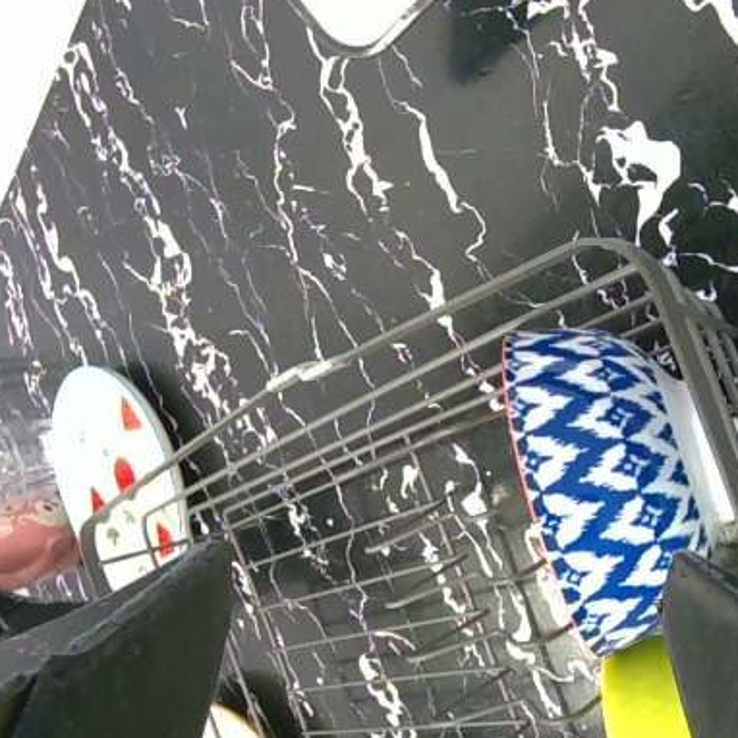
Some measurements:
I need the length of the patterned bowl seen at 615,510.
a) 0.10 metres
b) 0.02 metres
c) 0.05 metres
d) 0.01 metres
a) 0.10 metres
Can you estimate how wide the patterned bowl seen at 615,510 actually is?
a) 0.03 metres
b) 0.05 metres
b) 0.05 metres
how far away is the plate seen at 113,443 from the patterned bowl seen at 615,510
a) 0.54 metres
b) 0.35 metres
a) 0.54 metres
